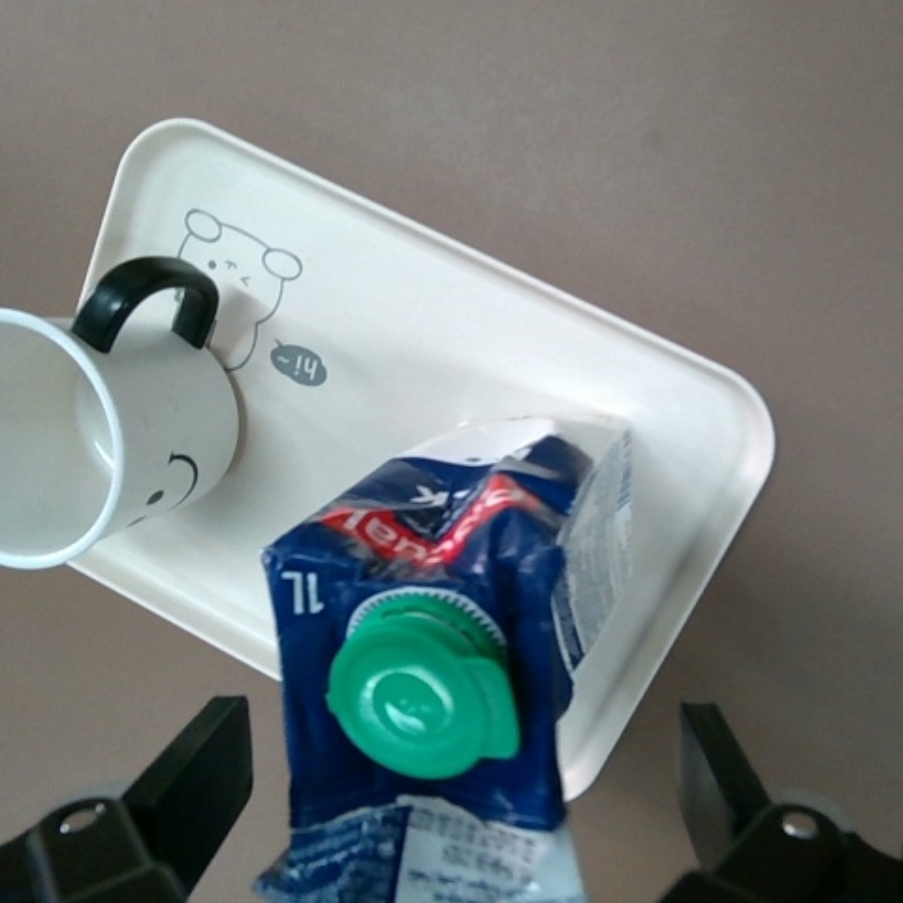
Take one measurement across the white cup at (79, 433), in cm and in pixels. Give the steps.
True size: about 7.8 cm
Opposite edges: (44, 321), (110, 533)
Size in pixels = sqrt((110 - 44)^2 + (533 - 321)^2) = 222 px
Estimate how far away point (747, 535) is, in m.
0.31
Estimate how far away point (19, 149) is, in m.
0.34
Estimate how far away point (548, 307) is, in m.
0.30
